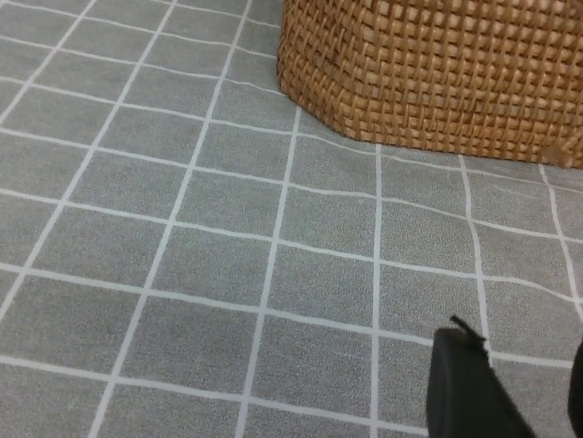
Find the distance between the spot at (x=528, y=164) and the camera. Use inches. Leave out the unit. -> 13.7
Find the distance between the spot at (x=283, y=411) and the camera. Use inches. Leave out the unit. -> 8.6
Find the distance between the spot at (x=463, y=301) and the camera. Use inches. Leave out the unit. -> 10.6
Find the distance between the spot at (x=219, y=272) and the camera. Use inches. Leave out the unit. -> 10.1
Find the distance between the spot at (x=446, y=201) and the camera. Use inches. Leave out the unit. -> 12.4
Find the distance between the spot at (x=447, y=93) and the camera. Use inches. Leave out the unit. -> 12.3
